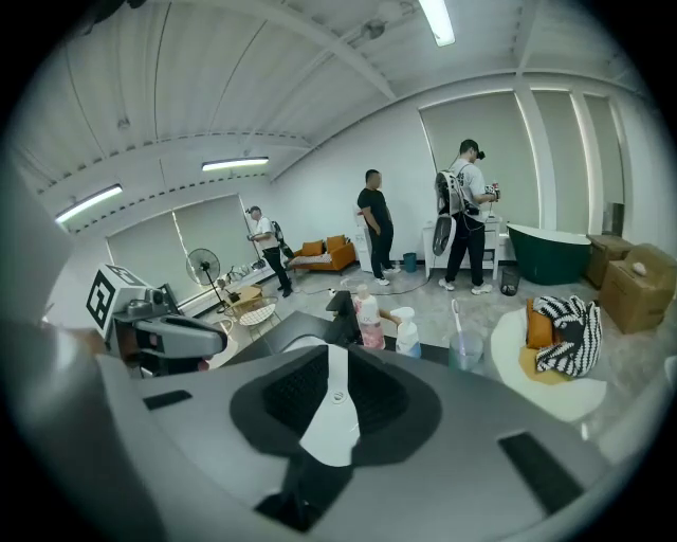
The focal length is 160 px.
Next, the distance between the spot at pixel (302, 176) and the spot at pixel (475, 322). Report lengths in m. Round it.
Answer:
around 4.1 meters
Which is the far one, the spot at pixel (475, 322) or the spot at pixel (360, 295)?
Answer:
the spot at pixel (475, 322)
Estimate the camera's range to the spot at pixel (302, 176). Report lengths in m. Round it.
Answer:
around 3.4 meters
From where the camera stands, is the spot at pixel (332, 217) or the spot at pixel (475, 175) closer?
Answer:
the spot at pixel (475, 175)
